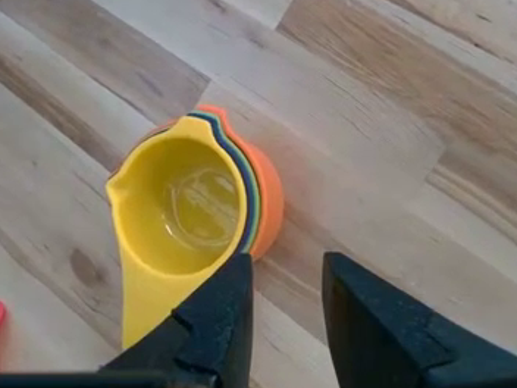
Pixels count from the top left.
Question: To tap the yellow cup on the edge farthest from the gripper, which edge should the gripper aim for, left or right as seen by the camera?
Options: left | right
Answer: left

Question: If the next step is backing off from the yellow cup, which way, right or left in the camera image, should the gripper head?
Options: right | left
Answer: right

